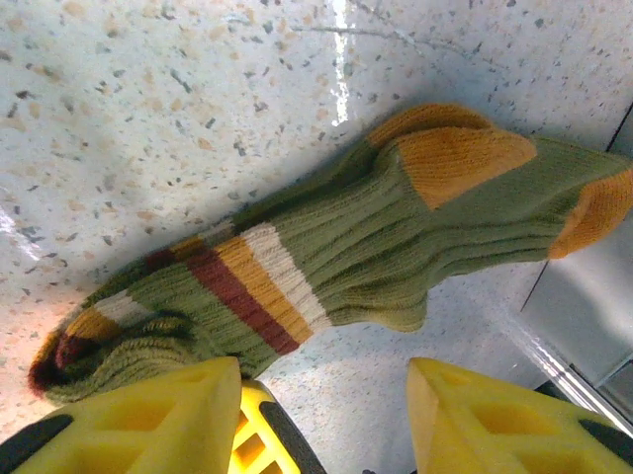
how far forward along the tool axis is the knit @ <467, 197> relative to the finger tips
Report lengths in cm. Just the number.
9.4
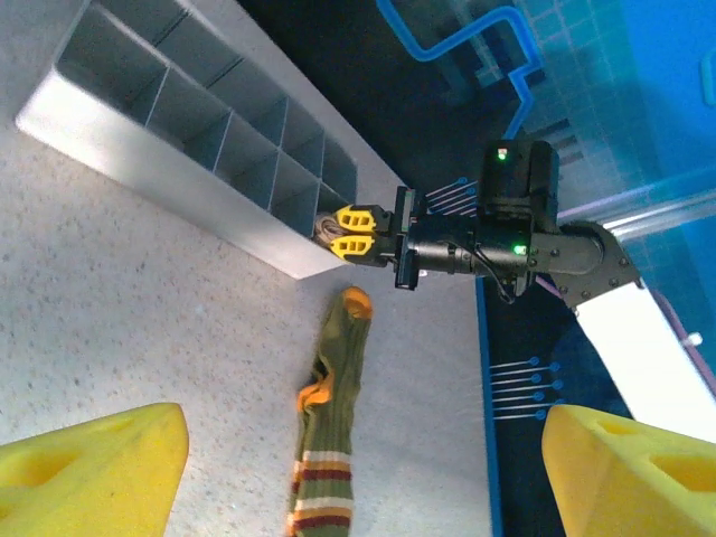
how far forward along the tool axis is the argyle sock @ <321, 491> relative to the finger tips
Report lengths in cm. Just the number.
22.2
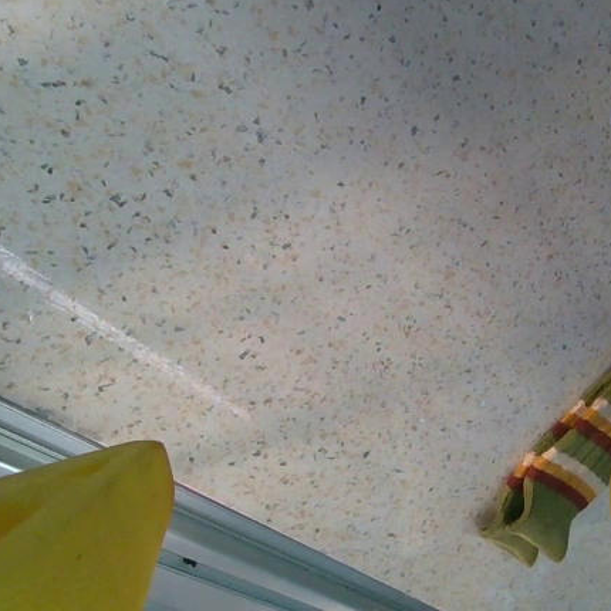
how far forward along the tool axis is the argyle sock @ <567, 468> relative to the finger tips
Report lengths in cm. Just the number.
20.2
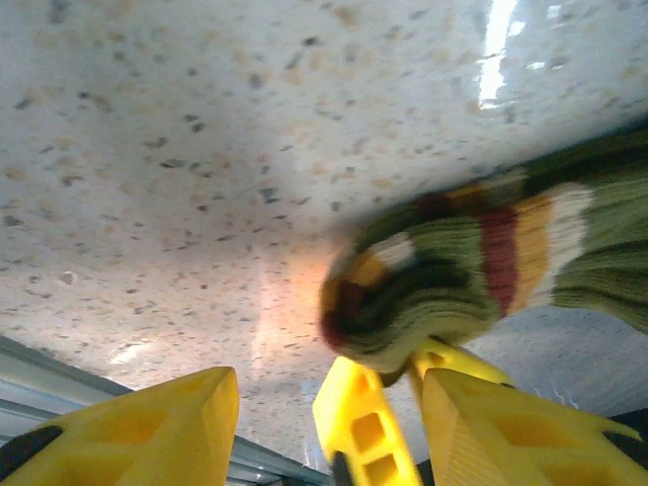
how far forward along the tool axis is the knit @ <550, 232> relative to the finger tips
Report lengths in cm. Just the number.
2.7
